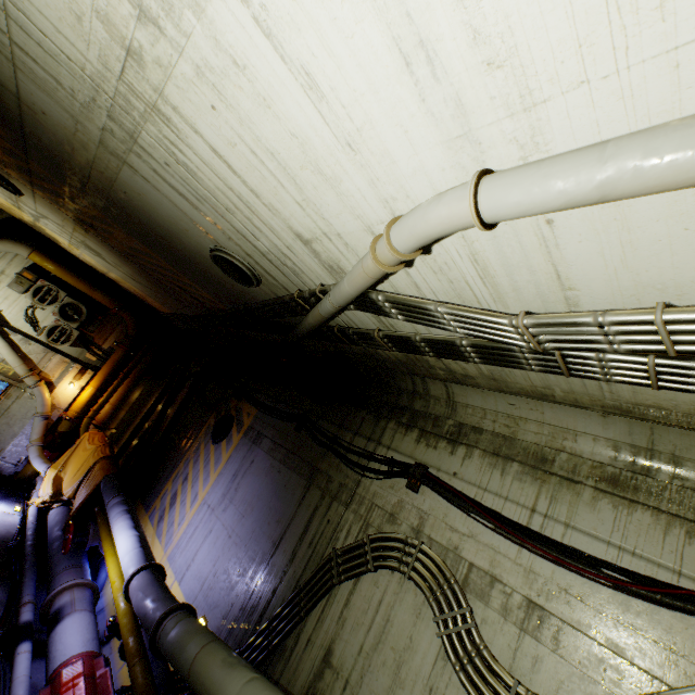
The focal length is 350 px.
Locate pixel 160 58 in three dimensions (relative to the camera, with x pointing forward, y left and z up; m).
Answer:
(2.38, 1.28, 1.98)

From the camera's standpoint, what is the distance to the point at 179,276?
7.40 metres

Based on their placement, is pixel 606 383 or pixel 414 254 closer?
pixel 414 254

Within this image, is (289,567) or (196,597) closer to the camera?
(289,567)

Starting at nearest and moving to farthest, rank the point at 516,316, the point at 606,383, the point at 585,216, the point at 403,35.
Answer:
1. the point at 403,35
2. the point at 585,216
3. the point at 516,316
4. the point at 606,383

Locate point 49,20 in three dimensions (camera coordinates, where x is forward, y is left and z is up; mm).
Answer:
(2590, 2222, 2440)

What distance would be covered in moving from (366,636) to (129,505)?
20.5 ft

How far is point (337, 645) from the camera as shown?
439cm

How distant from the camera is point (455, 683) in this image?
349 centimetres

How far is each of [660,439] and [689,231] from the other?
2.64m

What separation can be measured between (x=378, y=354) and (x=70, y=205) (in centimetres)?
670

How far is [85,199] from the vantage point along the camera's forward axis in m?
5.95

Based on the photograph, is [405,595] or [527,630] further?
[405,595]

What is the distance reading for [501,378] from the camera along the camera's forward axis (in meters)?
4.11

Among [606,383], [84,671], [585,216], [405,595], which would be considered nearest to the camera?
[585,216]

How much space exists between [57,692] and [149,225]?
7.26 metres

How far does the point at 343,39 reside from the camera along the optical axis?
1.71 m

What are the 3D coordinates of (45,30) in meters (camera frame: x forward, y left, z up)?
(2.72, 2.36, 2.47)

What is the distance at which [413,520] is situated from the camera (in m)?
4.67

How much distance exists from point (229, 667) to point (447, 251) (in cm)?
491

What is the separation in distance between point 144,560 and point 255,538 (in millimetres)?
1922

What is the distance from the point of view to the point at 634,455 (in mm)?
3578

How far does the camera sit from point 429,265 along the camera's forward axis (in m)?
2.92
